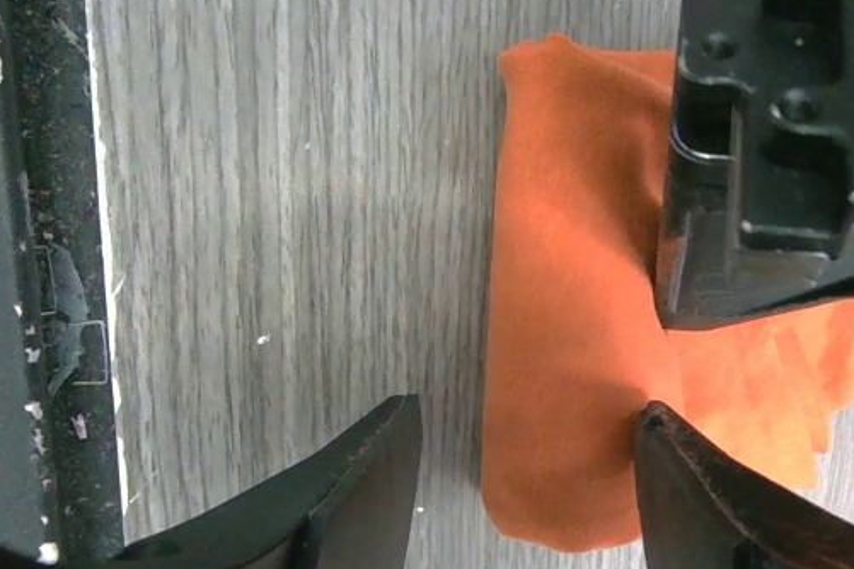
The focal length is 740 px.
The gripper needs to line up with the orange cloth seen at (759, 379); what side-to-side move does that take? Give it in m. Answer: 0.06 m right.
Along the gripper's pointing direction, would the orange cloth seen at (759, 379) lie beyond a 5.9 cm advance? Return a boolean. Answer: False
